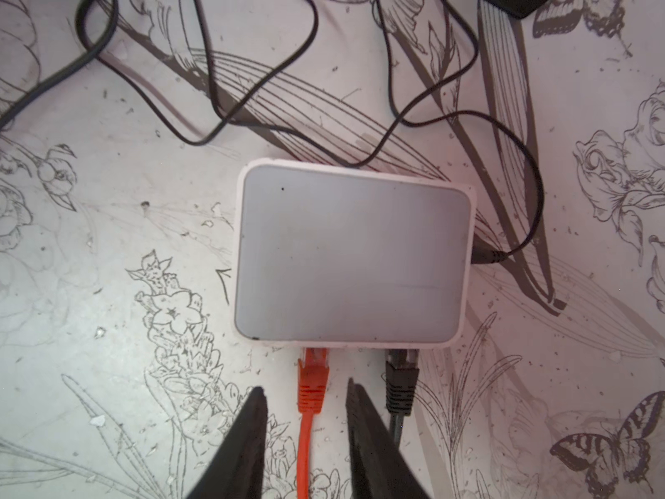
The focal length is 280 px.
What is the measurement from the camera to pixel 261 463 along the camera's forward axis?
0.272ft

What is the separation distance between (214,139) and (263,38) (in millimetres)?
48

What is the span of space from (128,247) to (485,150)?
7.10 inches

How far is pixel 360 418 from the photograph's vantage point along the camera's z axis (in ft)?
0.26

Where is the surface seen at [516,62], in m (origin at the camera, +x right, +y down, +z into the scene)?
(0.097, -0.093, 0.158)

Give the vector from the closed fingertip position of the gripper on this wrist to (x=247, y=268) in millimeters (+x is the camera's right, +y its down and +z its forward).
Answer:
(-23, -42, 11)

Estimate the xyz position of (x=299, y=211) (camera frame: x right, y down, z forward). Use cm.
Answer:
(-1.4, -1.4, 10.9)

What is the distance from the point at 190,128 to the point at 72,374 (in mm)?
111

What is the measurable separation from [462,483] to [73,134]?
25.3 cm

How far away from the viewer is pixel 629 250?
0.19 metres

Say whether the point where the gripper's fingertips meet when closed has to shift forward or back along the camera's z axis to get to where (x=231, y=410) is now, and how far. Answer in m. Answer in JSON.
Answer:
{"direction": "forward", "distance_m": 0.036}

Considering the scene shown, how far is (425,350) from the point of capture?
6.17 inches

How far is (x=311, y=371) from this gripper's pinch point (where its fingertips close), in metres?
0.03

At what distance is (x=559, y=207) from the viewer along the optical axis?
17.3cm

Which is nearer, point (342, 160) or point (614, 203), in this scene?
point (342, 160)

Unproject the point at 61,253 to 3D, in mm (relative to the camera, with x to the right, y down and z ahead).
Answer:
(-113, 1, 107)

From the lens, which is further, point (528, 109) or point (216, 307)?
point (528, 109)

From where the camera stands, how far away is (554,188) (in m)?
0.17

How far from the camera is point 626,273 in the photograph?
19.0 centimetres

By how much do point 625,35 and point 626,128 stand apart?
48mm

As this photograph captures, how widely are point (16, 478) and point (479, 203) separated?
0.804 ft

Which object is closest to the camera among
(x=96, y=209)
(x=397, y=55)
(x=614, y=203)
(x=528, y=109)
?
(x=96, y=209)

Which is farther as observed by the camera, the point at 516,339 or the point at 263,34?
the point at 516,339

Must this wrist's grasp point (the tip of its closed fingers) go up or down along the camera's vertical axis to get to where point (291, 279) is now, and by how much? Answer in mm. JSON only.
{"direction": "up", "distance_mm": 37}

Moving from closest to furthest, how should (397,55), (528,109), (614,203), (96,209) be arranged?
(96,209) → (397,55) → (528,109) → (614,203)

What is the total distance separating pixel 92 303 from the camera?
0.11 metres

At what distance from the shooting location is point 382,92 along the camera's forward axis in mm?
139
